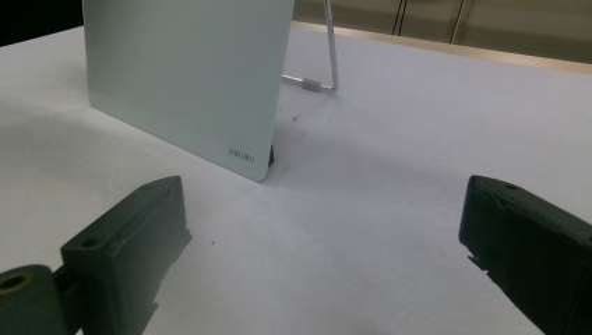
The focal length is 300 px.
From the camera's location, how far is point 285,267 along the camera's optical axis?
0.517 ft

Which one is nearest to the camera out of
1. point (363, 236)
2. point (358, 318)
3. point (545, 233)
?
point (545, 233)

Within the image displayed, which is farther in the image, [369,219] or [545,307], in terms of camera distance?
[369,219]

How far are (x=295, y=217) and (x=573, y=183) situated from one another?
0.627ft

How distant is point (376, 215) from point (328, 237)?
0.112 ft

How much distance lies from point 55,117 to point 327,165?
0.254 meters

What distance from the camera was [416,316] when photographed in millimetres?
138

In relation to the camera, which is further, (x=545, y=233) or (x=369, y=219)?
(x=369, y=219)

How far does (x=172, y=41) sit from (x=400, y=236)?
0.199 meters

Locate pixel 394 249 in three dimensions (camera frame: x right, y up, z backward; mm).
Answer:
(54, -45, -165)

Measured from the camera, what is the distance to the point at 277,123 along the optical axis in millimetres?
264

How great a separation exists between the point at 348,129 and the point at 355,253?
0.123 m

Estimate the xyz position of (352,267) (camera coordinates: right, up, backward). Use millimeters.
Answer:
(30, -52, -157)

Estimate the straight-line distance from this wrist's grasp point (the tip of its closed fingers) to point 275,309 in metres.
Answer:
0.068

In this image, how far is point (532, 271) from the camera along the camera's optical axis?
2.57 inches

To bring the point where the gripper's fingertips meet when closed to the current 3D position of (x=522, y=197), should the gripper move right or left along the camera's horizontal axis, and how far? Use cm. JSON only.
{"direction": "right", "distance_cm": 4.4}

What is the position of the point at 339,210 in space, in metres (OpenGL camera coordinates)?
(0.027, -0.027, -0.187)

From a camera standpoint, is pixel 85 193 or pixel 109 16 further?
pixel 109 16

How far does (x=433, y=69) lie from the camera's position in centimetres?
34.6

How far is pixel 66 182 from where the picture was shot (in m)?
0.209

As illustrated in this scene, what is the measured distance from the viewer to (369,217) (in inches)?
7.19

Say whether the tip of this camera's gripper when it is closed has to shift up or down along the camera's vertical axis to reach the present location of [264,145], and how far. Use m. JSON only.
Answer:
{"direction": "up", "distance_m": 0.020}

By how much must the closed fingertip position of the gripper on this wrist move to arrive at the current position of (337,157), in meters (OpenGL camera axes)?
(0.022, 0.014, -0.116)

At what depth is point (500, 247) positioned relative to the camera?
0.073 meters

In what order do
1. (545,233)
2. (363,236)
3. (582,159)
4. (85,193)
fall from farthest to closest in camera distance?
(582,159) > (85,193) > (363,236) > (545,233)

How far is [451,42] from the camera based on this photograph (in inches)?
51.18

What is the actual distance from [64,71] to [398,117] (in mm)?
382
